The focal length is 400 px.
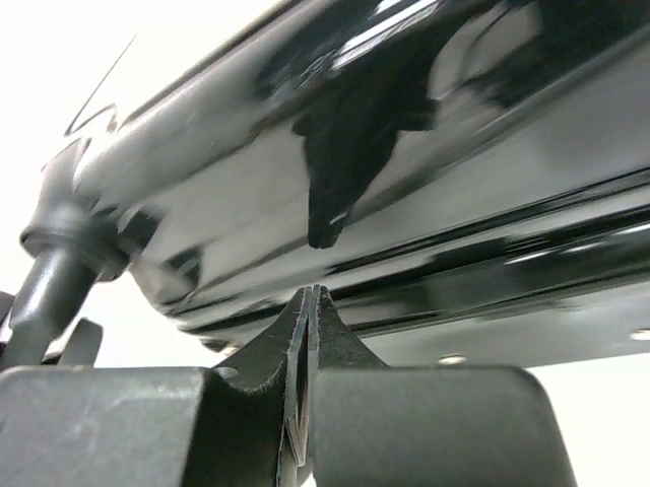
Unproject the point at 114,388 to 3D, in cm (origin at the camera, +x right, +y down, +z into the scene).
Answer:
(-1.8, 1.2, 3.3)

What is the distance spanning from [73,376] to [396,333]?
0.175m

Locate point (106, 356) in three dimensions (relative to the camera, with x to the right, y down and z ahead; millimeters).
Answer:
(-296, 148, 533)

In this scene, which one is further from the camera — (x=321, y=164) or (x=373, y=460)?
(x=321, y=164)

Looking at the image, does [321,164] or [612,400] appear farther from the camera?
[612,400]

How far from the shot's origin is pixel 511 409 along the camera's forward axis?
31 mm

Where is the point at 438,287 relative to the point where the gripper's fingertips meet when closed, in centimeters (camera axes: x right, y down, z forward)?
(5.3, -0.1, 2.5)

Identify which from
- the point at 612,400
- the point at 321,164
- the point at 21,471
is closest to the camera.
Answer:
the point at 21,471

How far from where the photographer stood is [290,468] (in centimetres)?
7.3

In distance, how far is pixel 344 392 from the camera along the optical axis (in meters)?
0.032

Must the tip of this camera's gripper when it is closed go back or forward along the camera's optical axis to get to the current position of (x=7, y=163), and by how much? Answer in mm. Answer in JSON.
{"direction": "forward", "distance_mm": 433}

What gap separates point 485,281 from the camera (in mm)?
166

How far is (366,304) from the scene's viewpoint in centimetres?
18.9

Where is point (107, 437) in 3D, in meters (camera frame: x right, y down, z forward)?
(-0.017, 0.015, 0.030)

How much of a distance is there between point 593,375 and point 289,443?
0.220 m

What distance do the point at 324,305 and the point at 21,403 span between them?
0.310 ft

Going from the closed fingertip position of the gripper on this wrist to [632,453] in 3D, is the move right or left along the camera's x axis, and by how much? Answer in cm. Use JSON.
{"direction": "right", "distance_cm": 15.2}

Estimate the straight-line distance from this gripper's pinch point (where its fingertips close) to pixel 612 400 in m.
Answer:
0.174

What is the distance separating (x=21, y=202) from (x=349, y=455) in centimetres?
73.5

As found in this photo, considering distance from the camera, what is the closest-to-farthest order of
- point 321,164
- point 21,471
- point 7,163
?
point 21,471 → point 321,164 → point 7,163

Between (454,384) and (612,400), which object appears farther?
(612,400)

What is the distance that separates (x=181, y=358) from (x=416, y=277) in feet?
1.148

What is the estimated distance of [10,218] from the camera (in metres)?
0.594

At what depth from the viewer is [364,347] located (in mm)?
91

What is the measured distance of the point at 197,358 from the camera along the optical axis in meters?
0.423

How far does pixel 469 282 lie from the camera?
0.553 ft
